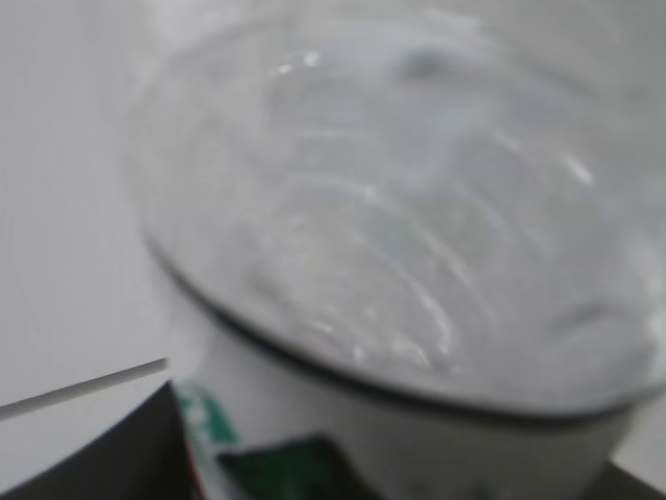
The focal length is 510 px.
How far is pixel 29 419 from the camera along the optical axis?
284 mm

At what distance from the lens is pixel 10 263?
0.273 m

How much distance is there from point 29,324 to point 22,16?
0.537ft

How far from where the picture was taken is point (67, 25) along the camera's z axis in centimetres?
28.5

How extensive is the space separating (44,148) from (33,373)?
0.123 metres

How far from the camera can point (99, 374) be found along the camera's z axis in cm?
30.4

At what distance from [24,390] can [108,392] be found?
0.148ft

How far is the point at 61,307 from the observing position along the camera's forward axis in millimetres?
289

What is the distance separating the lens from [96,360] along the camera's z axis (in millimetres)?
302

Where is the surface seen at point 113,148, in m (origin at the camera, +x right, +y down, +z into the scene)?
(-0.128, -0.050, 0.302)

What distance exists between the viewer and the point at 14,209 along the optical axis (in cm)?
27.3

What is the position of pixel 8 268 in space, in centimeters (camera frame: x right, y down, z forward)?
(-17.1, 1.9, 27.3)

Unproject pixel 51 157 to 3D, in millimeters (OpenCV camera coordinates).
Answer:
(-154, -41, 283)

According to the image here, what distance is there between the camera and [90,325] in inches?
11.79

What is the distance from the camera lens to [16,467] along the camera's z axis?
281mm

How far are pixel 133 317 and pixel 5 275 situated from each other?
0.237 feet

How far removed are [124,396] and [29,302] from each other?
80 millimetres

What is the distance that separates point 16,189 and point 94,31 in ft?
0.319
